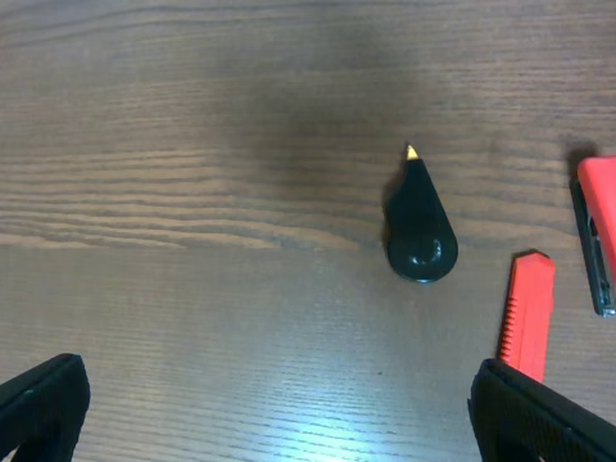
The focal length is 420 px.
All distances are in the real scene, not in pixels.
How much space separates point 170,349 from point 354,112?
0.759 feet

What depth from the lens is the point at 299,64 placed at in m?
0.34

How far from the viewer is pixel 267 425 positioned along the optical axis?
0.30 meters

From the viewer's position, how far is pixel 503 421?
86 millimetres

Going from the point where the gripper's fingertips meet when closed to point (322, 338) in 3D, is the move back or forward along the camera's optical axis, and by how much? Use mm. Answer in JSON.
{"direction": "forward", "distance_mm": 207}

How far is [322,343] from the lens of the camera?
0.30m

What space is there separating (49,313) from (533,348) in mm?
361

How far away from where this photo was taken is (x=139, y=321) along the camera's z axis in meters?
0.32

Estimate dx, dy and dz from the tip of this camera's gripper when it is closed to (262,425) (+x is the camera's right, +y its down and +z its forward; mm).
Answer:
(-25, 106, 201)

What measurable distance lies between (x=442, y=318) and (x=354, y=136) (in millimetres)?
147

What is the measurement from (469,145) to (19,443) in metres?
0.31

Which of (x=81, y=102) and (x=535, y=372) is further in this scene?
(x=81, y=102)

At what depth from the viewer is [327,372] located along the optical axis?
0.30 meters

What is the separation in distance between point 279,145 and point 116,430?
0.25m

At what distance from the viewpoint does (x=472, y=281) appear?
297 mm

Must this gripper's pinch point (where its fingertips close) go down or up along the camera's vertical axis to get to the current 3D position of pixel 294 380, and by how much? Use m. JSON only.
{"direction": "down", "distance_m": 0.073}

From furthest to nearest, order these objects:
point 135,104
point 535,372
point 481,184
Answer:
point 135,104 > point 481,184 > point 535,372

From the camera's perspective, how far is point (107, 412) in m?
0.31

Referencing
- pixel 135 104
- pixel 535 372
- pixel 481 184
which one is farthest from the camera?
pixel 135 104

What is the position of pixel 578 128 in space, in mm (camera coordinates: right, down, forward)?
(190, -72, 306)

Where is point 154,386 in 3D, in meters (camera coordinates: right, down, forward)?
(-0.117, 0.119, 0.308)

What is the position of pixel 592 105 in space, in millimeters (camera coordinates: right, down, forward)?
(200, -89, 308)

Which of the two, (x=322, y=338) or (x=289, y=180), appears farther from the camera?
(x=289, y=180)

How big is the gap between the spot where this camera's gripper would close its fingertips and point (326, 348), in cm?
21.2

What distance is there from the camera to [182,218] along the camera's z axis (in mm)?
327

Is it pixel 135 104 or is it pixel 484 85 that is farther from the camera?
pixel 135 104

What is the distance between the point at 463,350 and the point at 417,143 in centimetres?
15.1
